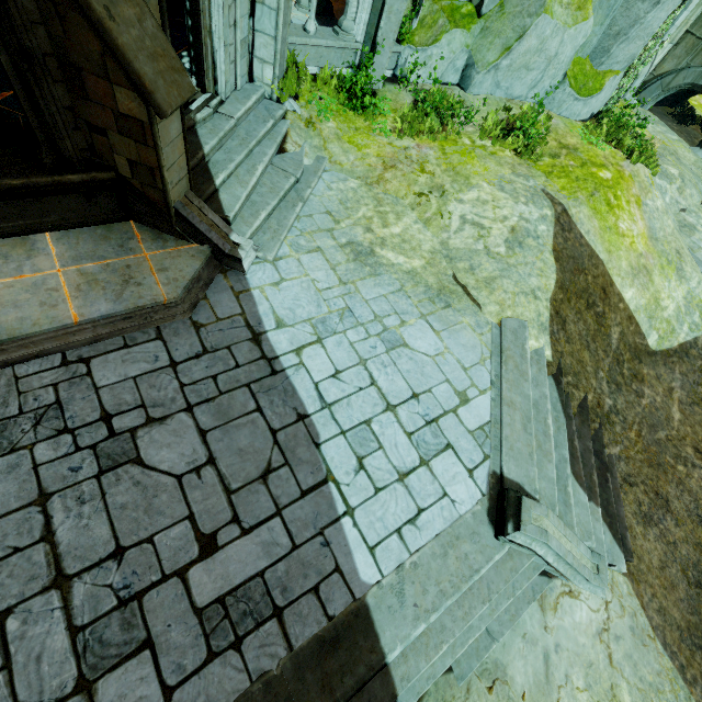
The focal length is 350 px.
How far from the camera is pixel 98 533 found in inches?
152

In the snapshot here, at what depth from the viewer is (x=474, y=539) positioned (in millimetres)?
4895

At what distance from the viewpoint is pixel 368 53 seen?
9.11 metres

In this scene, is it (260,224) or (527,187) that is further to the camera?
(527,187)

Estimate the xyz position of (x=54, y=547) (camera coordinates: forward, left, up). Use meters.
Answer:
(3.69, 3.12, -2.07)

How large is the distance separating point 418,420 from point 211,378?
322 cm

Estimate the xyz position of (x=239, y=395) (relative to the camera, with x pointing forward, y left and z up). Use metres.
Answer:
(5.03, 1.60, -0.64)

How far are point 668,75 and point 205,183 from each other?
22928 mm

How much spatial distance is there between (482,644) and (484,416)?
3.14m

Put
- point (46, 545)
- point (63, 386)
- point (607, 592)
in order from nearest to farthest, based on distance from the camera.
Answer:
1. point (46, 545)
2. point (63, 386)
3. point (607, 592)

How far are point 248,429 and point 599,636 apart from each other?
6.21 metres

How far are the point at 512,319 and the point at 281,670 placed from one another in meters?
6.78

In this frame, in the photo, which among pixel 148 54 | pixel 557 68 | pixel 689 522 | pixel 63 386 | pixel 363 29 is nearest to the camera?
pixel 148 54

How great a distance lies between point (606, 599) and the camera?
19.0ft

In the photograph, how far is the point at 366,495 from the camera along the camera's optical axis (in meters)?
4.81

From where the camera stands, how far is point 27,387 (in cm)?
437

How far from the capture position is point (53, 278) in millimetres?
4863

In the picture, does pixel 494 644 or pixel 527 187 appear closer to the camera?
pixel 494 644

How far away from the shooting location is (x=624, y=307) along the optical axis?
9148 millimetres

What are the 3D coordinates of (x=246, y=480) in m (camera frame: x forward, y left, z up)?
(4.51, 1.35, -1.67)

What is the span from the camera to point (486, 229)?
8.15 m

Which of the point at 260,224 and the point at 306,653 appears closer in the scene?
the point at 306,653

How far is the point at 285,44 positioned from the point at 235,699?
1098 cm
